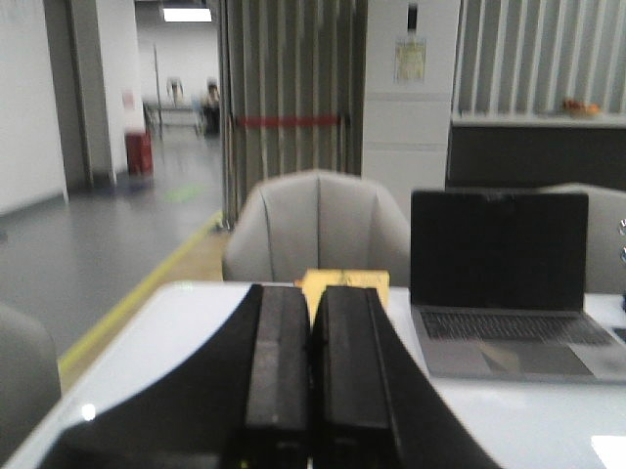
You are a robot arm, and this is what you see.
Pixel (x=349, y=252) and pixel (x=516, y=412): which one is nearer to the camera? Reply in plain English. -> Between pixel (x=349, y=252) and pixel (x=516, y=412), the lens is nearest to pixel (x=516, y=412).
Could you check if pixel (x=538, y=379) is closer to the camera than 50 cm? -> no
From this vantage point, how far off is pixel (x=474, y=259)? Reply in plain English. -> The range from the camera to pixel (x=474, y=259) is 84.3 cm.
